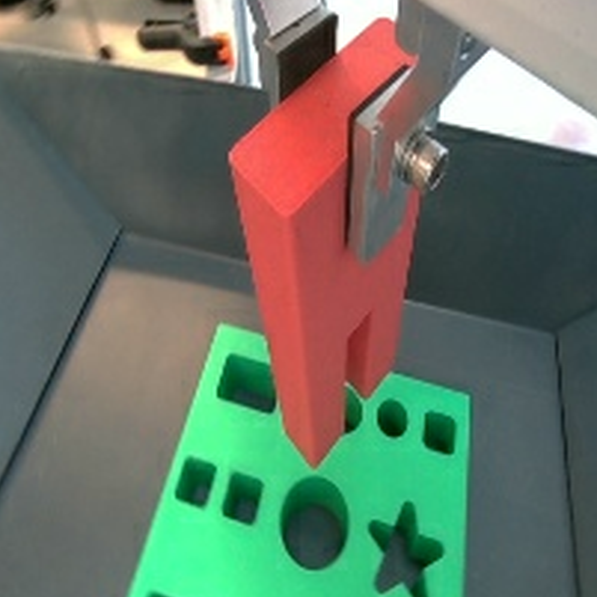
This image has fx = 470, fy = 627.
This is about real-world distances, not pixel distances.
Prompt: dist the spot at <556, 221> to the spot at <69, 28>? Tell me briefly.
Response: Looks like 85.7 inches.

Prompt: Is the spot at <141, 34> less than 9 inches out from the lens? Answer yes or no.
Response: No

Prompt: Along the viewing direction, how far away is the spot at <248, 491>? Tell me briefly.
Response: Maybe 15.3 inches.

